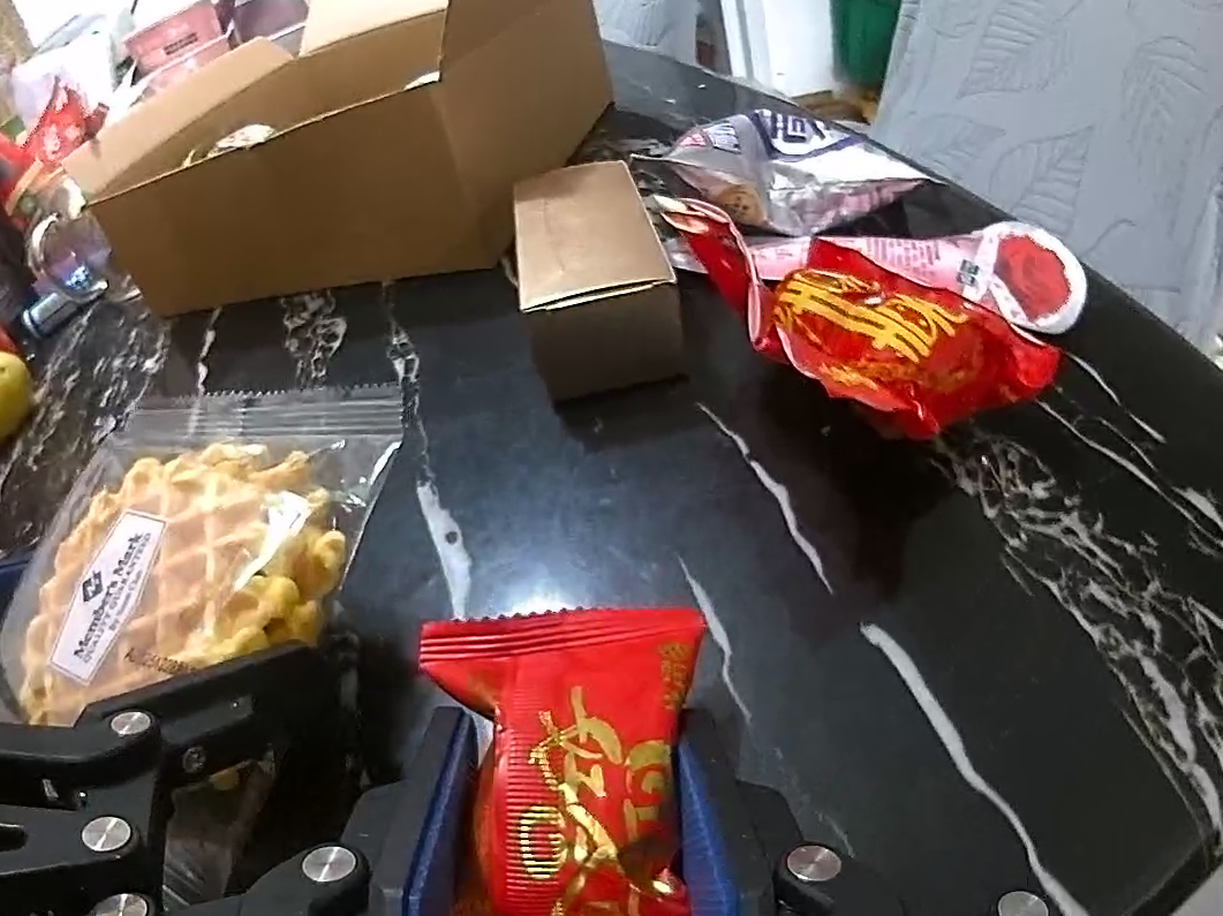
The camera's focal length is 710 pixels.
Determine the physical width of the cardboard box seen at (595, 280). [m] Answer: around 0.043 metres
